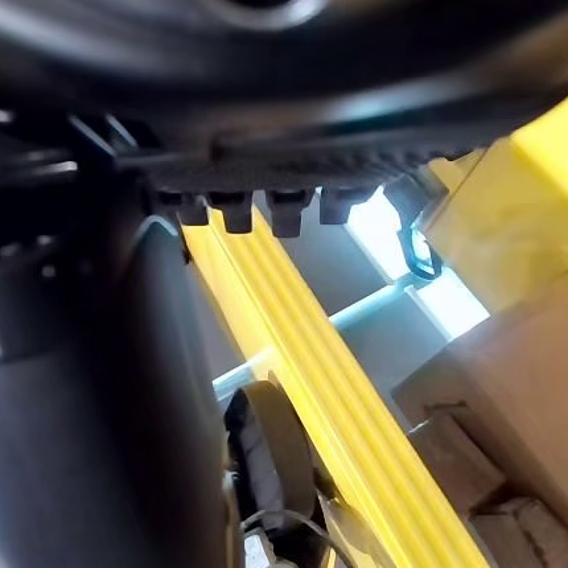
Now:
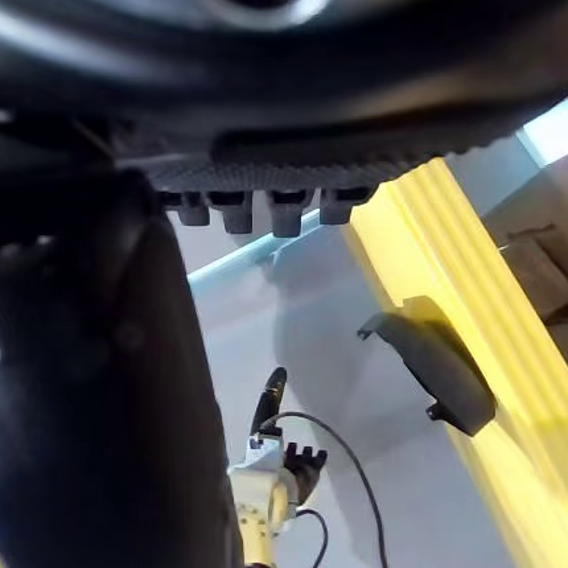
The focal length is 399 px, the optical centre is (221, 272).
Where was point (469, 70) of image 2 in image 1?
on the gripper
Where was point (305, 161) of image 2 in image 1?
on the gripper
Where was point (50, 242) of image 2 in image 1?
on the gripper
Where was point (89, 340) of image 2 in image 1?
on the gripper
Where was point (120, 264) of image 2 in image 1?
on the gripper
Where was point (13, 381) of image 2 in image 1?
on the gripper
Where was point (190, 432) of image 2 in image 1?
on the gripper
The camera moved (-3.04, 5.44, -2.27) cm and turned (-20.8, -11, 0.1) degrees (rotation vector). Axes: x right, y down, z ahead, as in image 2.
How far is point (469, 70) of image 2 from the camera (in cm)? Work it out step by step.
In image 1: it moves with the camera, so can't triangulate
Estimated depth ~ 4.7 cm
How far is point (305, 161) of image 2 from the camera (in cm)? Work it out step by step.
In image 1: it moves with the camera, so can't triangulate
Estimated depth ~ 6.3 cm
